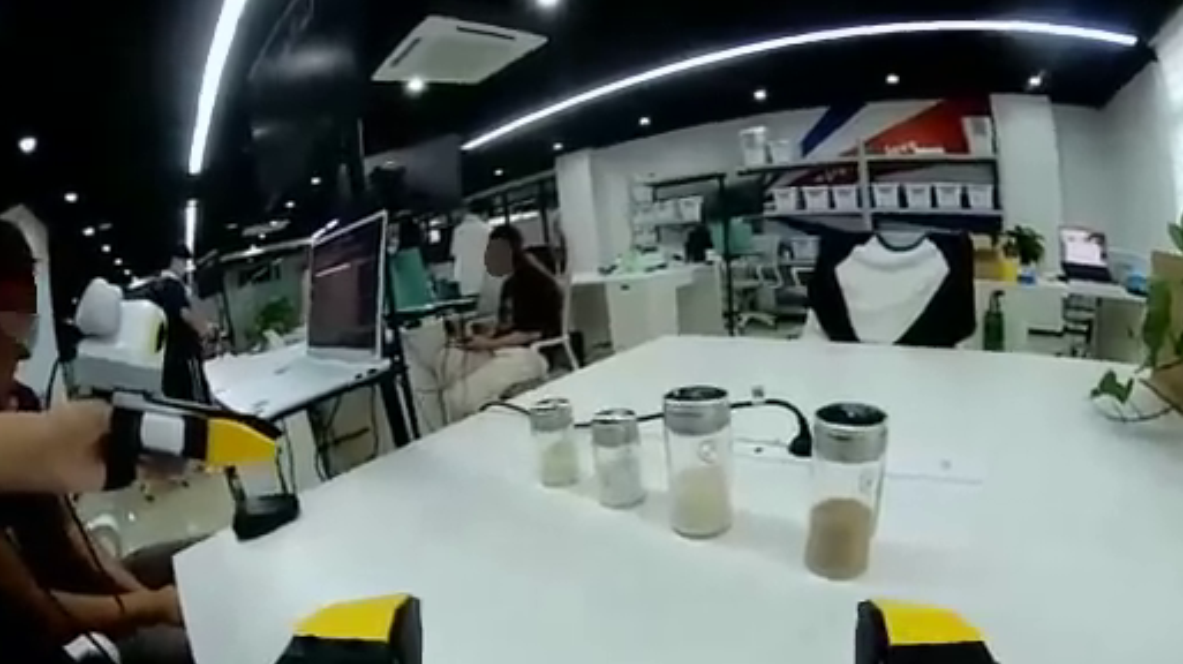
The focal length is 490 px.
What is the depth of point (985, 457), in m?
0.449
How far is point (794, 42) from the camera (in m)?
2.998
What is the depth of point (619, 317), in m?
3.743
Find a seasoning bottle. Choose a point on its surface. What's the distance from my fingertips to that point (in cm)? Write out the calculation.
Where the fingertips would meet: at (675, 584), depth ≈ 12.8 cm
Seasoning bottle: at (697, 411), depth ≈ 37.8 cm
Ahead = object depth - fingertip depth = 37.8 - 12.8 = 25.0 cm
Right of the fingertips ≈ 3.7 cm
Down from the fingertips ≈ -3.6 cm
Distance = √(ahead² + right² + down²) = √(25.0² + 3.7² + (-3.6)²) = 25.5 cm
